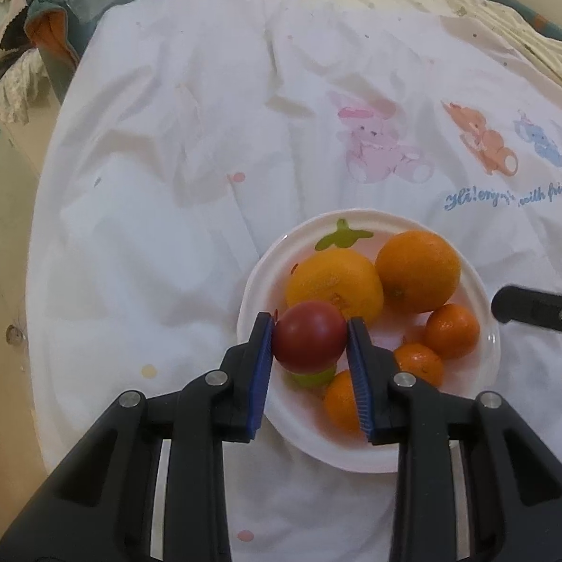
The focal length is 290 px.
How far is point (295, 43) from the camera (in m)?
0.367
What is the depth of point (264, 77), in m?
0.322
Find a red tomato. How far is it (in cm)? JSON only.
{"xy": [309, 335], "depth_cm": 10.5}
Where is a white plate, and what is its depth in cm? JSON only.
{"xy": [489, 339], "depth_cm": 19.3}
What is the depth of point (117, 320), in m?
0.166
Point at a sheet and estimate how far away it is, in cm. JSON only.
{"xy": [193, 145], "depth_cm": 25.7}
